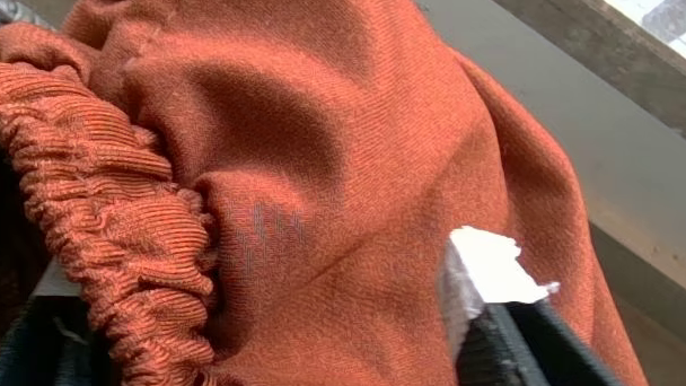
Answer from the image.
does the camera sit more than 10 inches from the spot at [419, 247]
Answer yes or no.
no
Find the distance between the spot at [449, 81] and the camera. Reply in plain English.
5.1 inches.
i need the depth for the spot at [161, 37]
Reply in plain English.
Looks like 4.3 inches.
From the camera's point of view, which is nearer: the spot at [289, 5] or the spot at [565, 38]? Reply in plain English.
Closer: the spot at [289, 5]
Work out how far the spot at [441, 213] is from the camera's viewpoint. Reply in plain English.
Close to 4.9 inches.
Estimate the camera's range to the spot at [638, 71]. Reply in plain English.
15.6 inches.
Give an estimate of the distance between the spot at [565, 38] and the spot at [289, 5]. Reply in plain English.
That's roughly 12.6 inches.
Find the real distance, not the image one, between the spot at [441, 213] and the spot at [638, 71]. Reply in plain English.
About 12.0 inches, straight-line.
